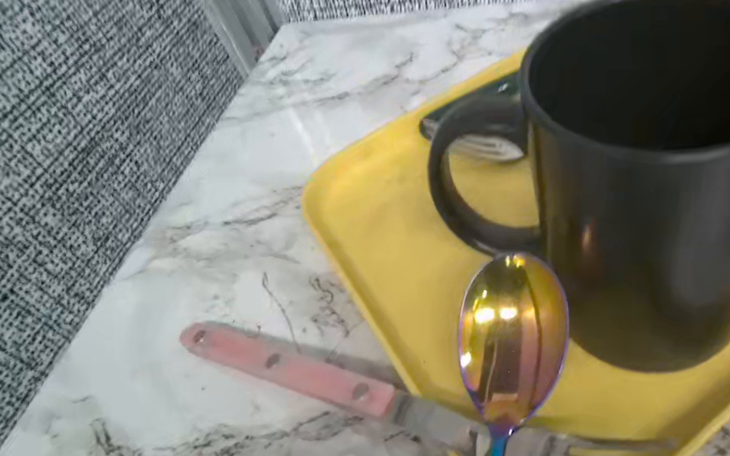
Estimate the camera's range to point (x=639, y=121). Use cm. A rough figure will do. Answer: 17
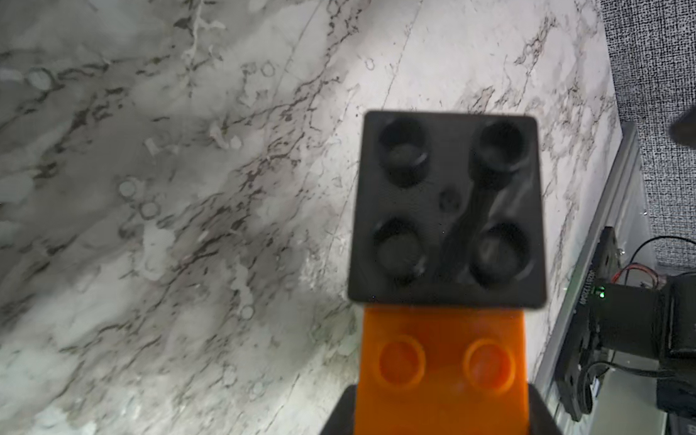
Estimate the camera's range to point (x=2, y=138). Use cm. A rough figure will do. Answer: 11
